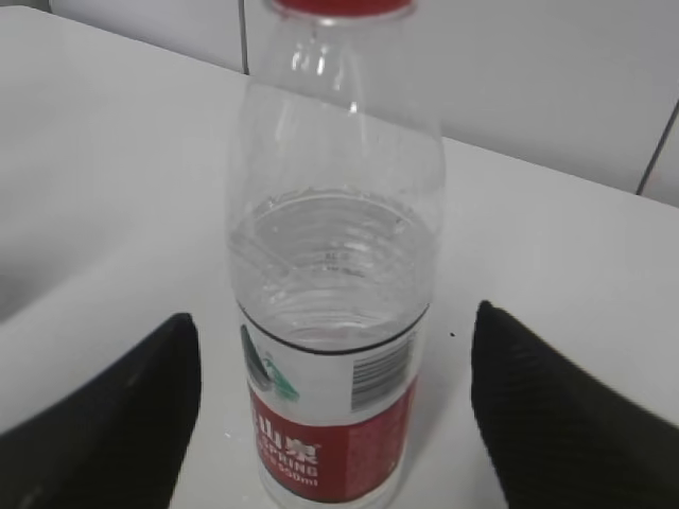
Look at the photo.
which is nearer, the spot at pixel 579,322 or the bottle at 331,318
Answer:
The bottle at 331,318
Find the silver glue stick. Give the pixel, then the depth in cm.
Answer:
No silver glue stick in this image
